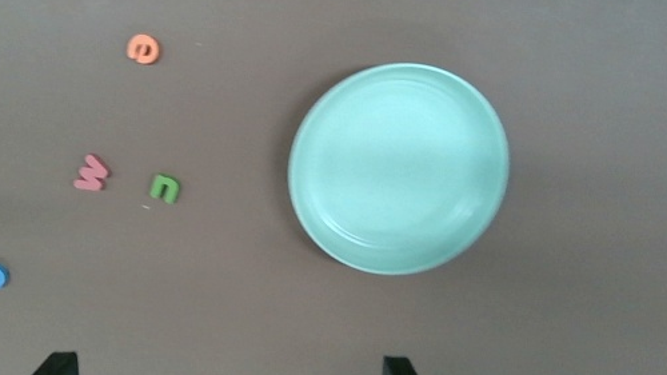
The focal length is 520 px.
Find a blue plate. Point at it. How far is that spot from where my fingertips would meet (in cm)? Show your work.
Where the fingertips would meet: pixel (234, 367), depth ≈ 16.4 cm
Blue plate: pixel (400, 154), depth ≈ 48.6 cm
Ahead = object depth − fingertip depth = 48.6 − 16.4 = 32.2 cm
Right of the fingertips ≈ 13.5 cm
Down from the fingertips ≈ -8.4 cm
Straight-line distance = √(ahead² + right² + down²) = √(32.2² + 13.5² + (-8.4)²) = 35.9 cm
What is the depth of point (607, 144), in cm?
48.8
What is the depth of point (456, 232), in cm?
49.6
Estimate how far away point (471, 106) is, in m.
0.460
